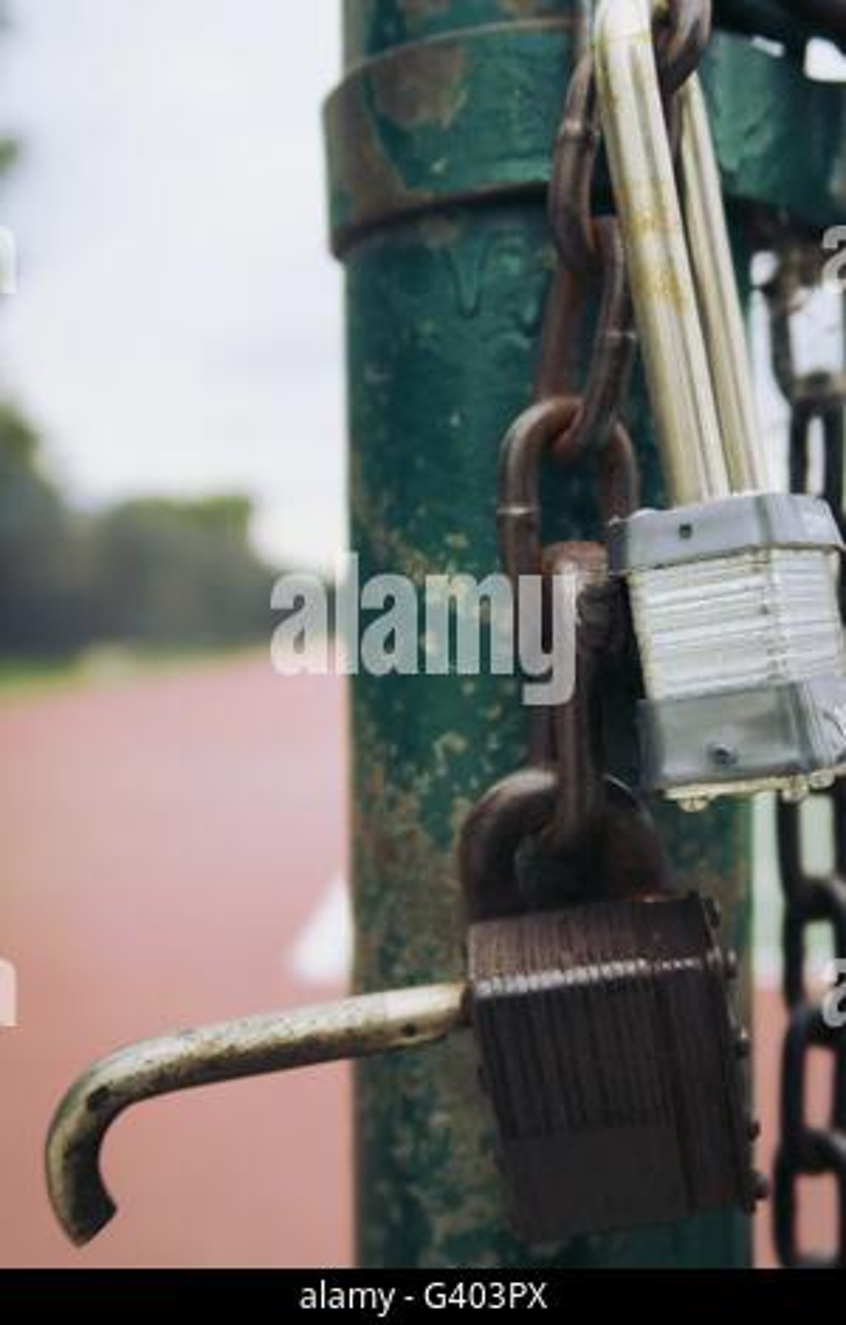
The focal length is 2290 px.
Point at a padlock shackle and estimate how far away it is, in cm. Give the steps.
Location: (215, 1069)
Edge pixels: (46, 1160), (463, 985)
Span in pixels = sqrt((463 - 46)**2 + (1160 - 985)**2) = 452 px
True span ~ 6.3 cm
Distance = focal length * true span / span in pixels = 2290 * 6.3 / 452 = 31.9 cm
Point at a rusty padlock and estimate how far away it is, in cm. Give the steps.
Location: (604, 1036)
Edge pixels: (520, 776), (661, 1222)
Span in pixels = sqrt((661 - 520)**2 + (1222 - 776)**2) = 468 px
True span ~ 6.7 cm
Distance = focal length * true span / span in pixels = 2290 * 6.7 / 468 = 32.8 cm
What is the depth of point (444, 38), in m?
0.357
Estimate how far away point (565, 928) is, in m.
0.332
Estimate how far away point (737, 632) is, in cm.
31.1
